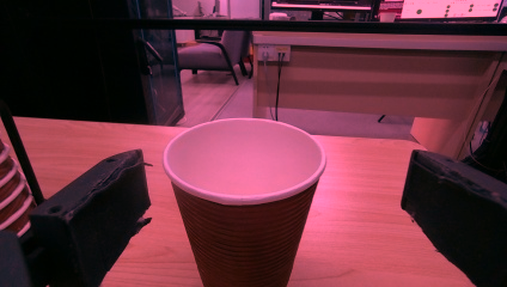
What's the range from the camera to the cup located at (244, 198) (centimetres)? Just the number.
10.5

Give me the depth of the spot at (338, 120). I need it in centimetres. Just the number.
223.8

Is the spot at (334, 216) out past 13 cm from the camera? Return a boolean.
True

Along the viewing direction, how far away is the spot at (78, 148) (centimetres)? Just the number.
37.2

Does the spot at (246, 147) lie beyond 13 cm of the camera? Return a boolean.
True

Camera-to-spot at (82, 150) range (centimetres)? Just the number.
37.0

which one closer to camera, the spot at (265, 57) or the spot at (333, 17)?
spot at (265, 57)

